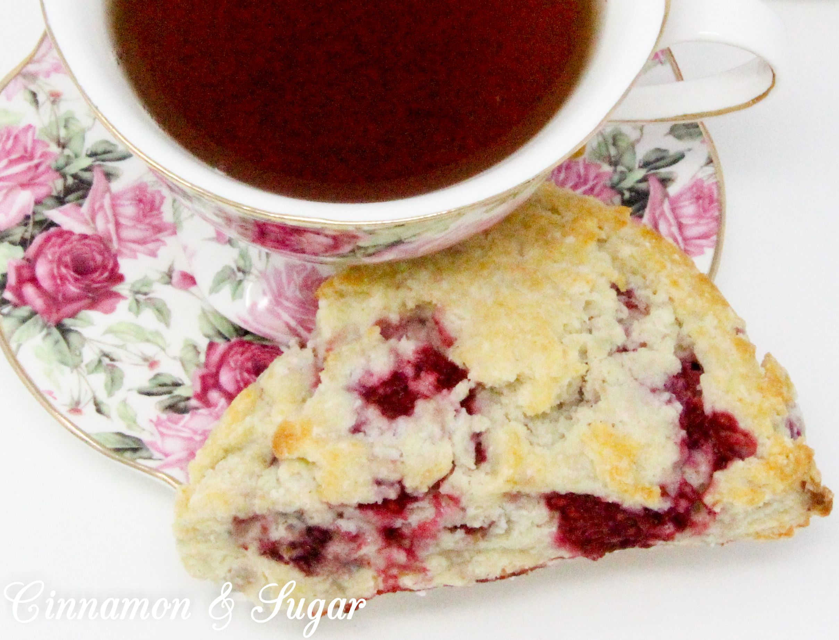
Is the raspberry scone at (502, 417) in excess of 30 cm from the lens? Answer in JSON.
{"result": false}
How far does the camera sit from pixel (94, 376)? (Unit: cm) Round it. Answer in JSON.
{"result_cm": 21}
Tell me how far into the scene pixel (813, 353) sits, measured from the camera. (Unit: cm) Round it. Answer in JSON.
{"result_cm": 23}
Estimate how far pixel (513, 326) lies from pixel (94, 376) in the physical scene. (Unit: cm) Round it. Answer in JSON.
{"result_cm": 8}
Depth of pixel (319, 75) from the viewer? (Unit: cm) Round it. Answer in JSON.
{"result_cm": 20}
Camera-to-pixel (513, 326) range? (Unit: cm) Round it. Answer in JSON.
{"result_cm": 19}
